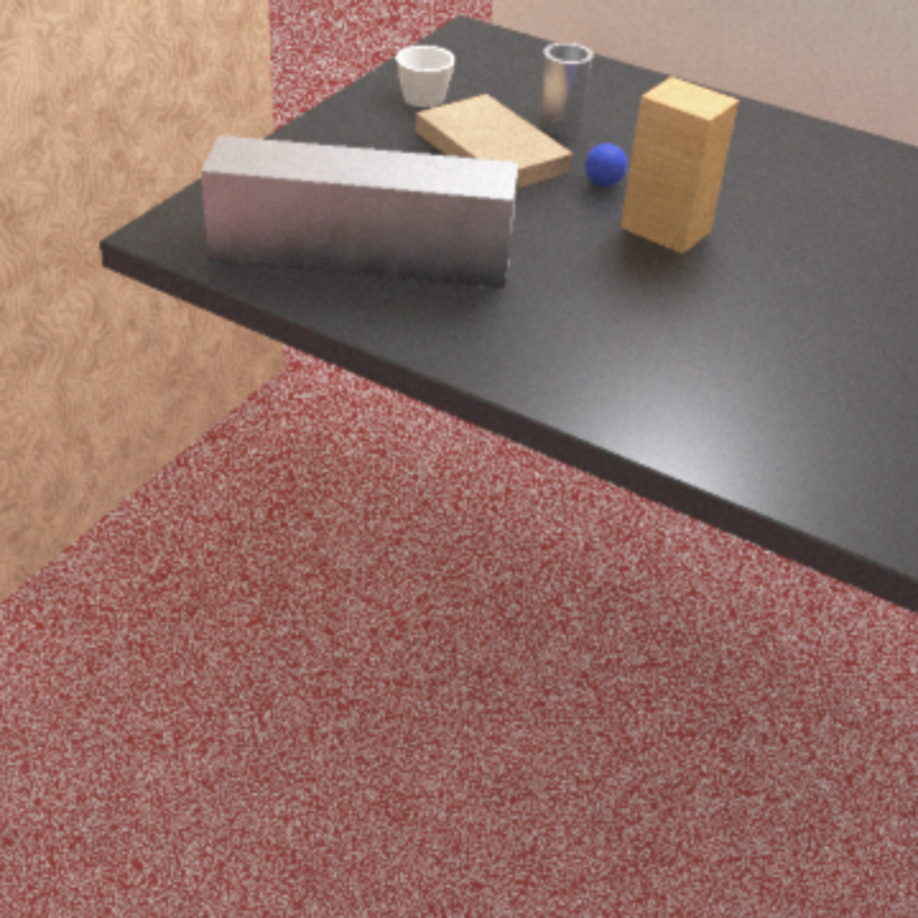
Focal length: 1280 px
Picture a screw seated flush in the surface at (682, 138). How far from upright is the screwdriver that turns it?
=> About 90 degrees
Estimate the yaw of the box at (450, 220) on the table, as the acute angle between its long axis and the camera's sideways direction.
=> About 6 degrees
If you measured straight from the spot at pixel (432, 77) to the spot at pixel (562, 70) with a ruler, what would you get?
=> About 14.0 centimeters
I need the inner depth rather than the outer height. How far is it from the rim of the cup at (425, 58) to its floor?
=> About 4.0 centimeters
